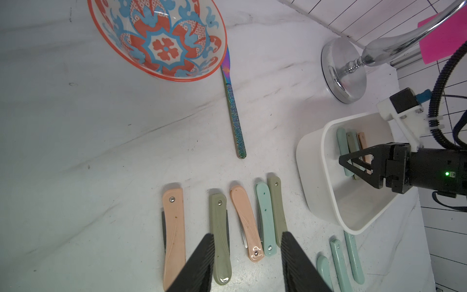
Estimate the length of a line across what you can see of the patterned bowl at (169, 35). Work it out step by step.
Real size ~ 11.5 cm
Edge pixels: (106, 40), (226, 40)
Apparent size = 226 - 106 = 120 px
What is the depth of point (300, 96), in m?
0.324
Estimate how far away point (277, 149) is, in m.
0.275
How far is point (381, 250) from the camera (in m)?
0.388
